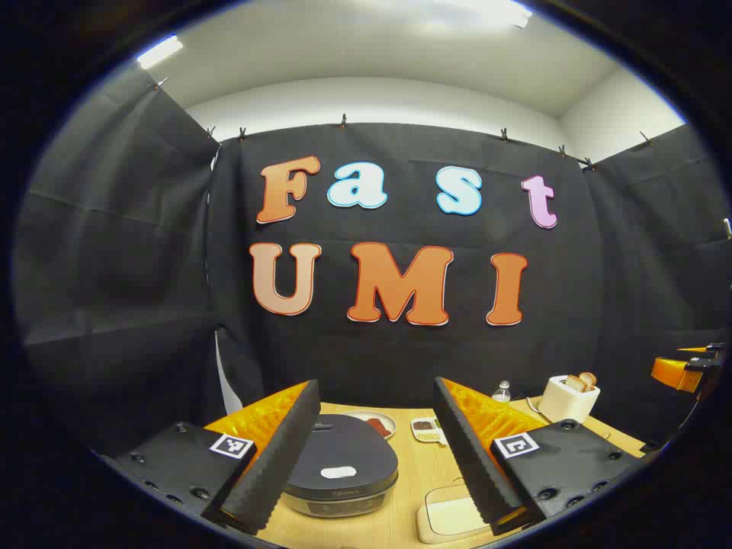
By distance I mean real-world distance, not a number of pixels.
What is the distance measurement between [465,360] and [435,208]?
63.4 cm

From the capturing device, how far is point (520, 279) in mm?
743

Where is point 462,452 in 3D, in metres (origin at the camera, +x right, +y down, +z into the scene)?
(0.041, 0.086, 0.071)

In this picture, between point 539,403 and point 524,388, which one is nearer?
point 539,403

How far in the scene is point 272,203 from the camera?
3.056ft

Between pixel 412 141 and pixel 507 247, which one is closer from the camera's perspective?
pixel 507 247

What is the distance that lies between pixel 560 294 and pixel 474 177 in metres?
0.600

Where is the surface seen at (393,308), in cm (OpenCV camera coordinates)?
(9.6, 13.3, 83.0)

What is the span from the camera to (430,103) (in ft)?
2.881

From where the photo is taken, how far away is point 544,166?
713 mm

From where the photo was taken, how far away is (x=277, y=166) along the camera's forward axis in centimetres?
93.5

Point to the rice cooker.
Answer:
(340, 467)

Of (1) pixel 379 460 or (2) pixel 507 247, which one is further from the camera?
(2) pixel 507 247

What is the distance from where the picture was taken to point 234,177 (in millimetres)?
964

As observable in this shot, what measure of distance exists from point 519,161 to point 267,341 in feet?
4.416

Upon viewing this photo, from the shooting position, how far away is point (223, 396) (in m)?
0.884

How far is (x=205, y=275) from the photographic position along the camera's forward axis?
3.035 ft

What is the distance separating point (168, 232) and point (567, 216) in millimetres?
1552
